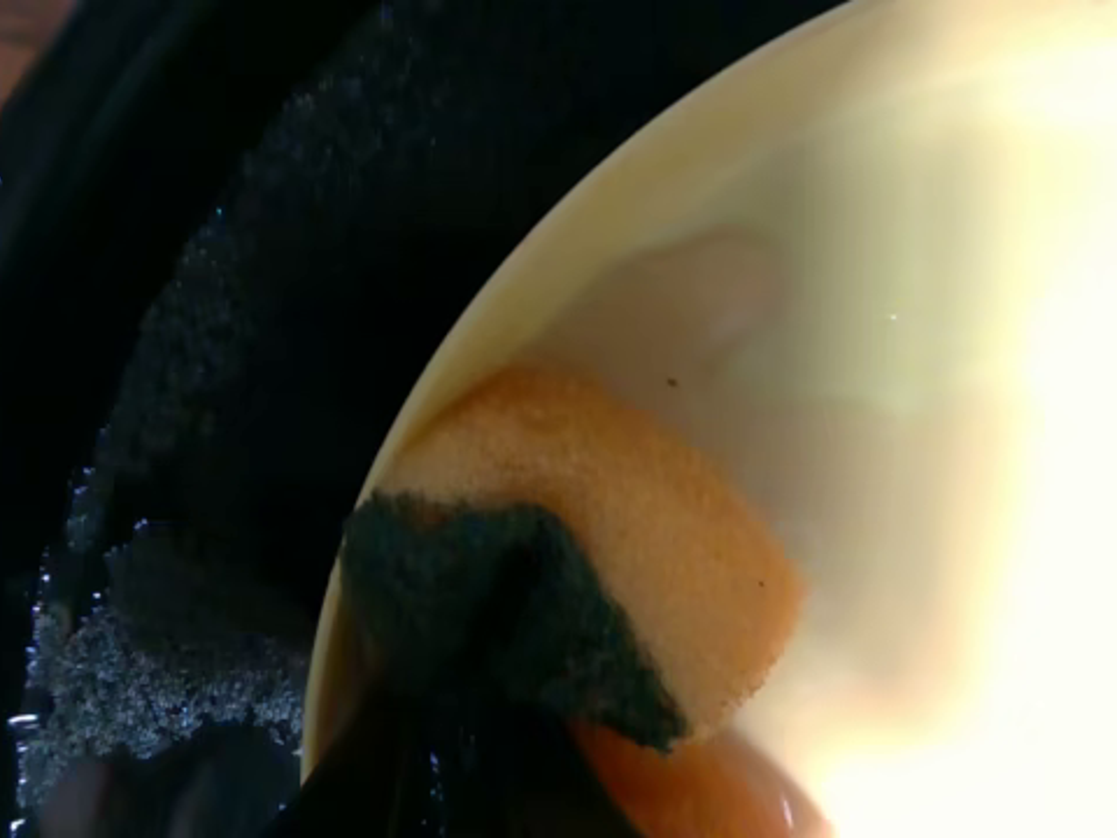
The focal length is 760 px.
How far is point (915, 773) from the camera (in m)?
0.104
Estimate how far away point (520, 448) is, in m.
0.089
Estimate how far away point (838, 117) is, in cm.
9.4
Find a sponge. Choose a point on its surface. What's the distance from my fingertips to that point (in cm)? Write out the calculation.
Where the fingertips would meet: at (448, 688), depth ≈ 9.5 cm
Sponge: at (534, 445), depth ≈ 8.9 cm
Forward = object depth - fingertip depth = 8.9 - 9.5 = -0.6 cm
Right of the fingertips ≈ 1.0 cm
Down from the fingertips ≈ -3.1 cm
Straight-line distance = √(forward² + right² + down²) = √((-0.6)² + 1.0² + (-3.1)²) = 3.3 cm
